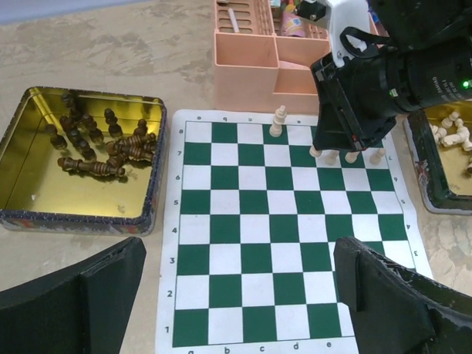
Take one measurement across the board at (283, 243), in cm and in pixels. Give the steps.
True size ≈ 33.2 cm
Edge pixels: (164, 238), (424, 251)
Size in the image = √((424 − 164)² + (251 − 238)²) = 260 px
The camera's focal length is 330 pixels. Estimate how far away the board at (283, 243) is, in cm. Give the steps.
Depth = focal length × true size ÷ size in the image = 330 × 33.2 ÷ 260 = 42.1 cm
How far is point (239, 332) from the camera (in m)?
0.355
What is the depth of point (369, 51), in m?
0.305
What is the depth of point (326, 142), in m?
0.388
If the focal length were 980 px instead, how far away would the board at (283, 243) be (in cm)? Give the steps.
Depth = focal length × true size ÷ size in the image = 980 × 33.2 ÷ 260 = 125.1 cm
